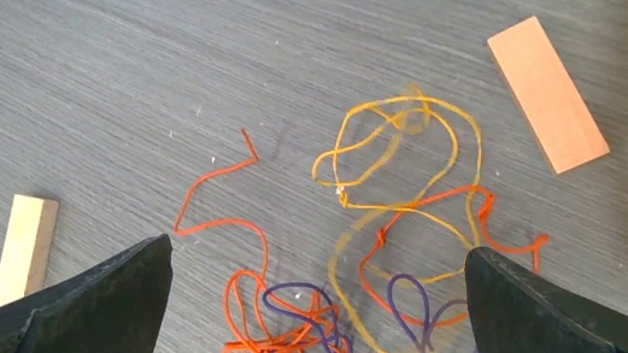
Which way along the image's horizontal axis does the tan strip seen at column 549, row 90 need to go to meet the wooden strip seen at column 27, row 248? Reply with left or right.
left
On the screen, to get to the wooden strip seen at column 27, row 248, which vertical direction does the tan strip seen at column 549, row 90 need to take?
down
